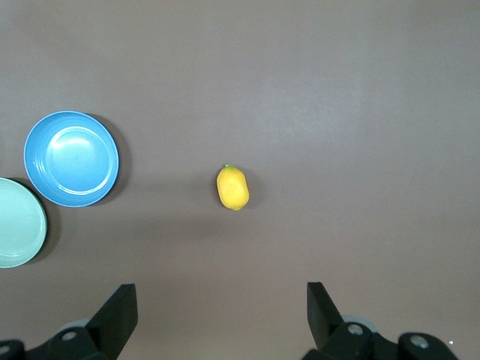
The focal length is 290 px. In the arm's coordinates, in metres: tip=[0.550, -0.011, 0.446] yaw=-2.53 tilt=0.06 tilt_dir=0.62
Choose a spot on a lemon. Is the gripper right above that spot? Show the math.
Lemon: pixel (234, 194)
Spot straight below the gripper: (245, 188)
Error right in the picture ~ -0.021 m
Error up in the picture ~ -0.011 m
Picture right, in the arm's axes = (cos(yaw), sin(yaw)) = (cos(-2.53), sin(-2.53)) = (-0.819, -0.574)
Picture up, in the arm's axes = (-sin(yaw), cos(yaw)) = (0.574, -0.819)
Move = error right * picture right + error up * picture up = -0.021 * (-0.819, -0.574) + (-0.011) * (0.574, -0.819) = (0.011, 0.021) m
Target = tip + move = (0.550, -0.011) + (0.011, 0.021) = (0.561, 0.010) m
Length of the move = sqrt(0.011**2 + 0.021**2) = 0.024 m
Lined up (within 0.02 m)? 0.024 >= 0.02, so no
